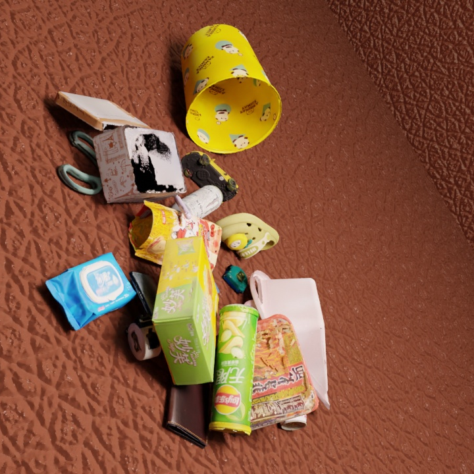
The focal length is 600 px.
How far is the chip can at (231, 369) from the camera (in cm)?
105.2
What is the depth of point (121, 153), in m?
1.100
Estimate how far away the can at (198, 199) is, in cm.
129.5
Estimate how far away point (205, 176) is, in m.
1.357
